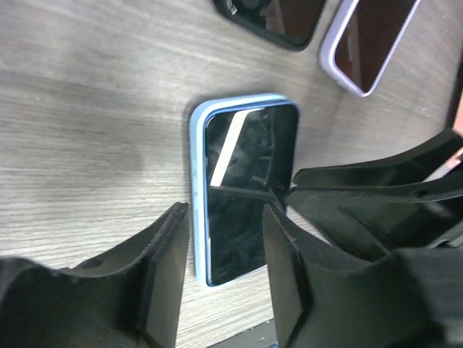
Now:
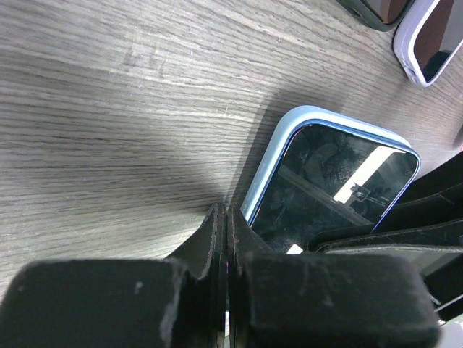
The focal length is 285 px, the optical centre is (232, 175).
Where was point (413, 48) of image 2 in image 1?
[334, 65]
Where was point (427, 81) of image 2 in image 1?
[365, 92]
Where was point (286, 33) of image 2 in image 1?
[212, 57]
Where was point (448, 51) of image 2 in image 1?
[376, 67]
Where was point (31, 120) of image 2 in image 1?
[30, 115]
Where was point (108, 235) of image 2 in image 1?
[88, 208]
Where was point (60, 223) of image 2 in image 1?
[50, 193]
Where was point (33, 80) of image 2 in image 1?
[31, 89]
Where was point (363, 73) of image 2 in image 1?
[297, 87]
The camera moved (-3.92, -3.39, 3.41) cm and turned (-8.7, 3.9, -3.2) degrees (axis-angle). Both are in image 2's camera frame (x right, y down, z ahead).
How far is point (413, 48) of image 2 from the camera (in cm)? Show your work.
In image 1: (334, 65)
Lens distortion: small
Corrected for the turn = (334, 65) rotated by (8.7, -3.9, 3.2) degrees = (327, 21)
Shift in x = 327 - 413 = -86 px
Pixels from centre = 327 - 232 = 95 px
Depth = (focal length * move right - pixels from centre * move ahead) / shift = (285 * (-3.92) - 95 * 3.41) / (-86) = (-1117.2 - 323.95) / (-86) = -1441.15 / (-86) = 16.8 cm
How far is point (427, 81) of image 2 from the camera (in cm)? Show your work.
In image 1: (365, 92)
Lens distortion: small
Corrected for the turn = (365, 92) rotated by (8.7, -3.9, 3.2) degrees = (354, 53)
Shift in x = 354 - 427 = -73 px
Pixels from centre = 354 - 232 = 122 px
Depth = (focal length * move right - pixels from centre * move ahead) / shift = (285 * (-3.92) - 122 * 3.41) / (-73) = (-1117.2 - 416.02) / (-73) = -1533.22 / (-73) = 21.0 cm
